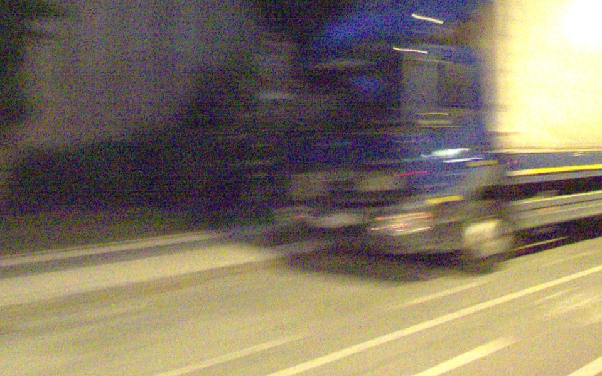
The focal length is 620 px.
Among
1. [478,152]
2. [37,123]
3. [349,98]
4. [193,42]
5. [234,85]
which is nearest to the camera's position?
[478,152]

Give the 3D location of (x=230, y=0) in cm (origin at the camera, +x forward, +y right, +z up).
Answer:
(1616, -188, 480)

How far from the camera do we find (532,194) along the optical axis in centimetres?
846

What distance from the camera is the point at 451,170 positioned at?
6942 millimetres

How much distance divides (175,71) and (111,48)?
68.3 inches

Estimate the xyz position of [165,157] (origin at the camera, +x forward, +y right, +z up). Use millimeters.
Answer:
(13219, -2892, 631)

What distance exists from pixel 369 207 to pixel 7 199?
9035mm

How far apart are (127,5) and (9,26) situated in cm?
382

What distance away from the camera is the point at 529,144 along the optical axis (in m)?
7.73

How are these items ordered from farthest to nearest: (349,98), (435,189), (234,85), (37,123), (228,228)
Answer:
(234,85) > (37,123) > (228,228) > (349,98) > (435,189)

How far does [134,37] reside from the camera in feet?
47.4

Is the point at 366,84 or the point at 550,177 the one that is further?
the point at 366,84

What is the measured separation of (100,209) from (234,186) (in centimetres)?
274

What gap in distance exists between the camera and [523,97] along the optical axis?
25.0ft

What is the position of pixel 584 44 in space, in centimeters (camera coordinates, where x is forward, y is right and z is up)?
(869, 396, 194)

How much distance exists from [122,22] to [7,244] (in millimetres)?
6973

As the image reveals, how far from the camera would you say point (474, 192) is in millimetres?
8040

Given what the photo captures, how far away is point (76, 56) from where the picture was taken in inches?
532

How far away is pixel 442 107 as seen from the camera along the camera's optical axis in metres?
7.58

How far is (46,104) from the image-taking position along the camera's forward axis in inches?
520

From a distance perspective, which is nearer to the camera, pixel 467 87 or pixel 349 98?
pixel 467 87

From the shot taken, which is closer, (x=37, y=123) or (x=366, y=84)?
(x=366, y=84)

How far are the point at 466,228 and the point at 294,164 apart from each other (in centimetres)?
222
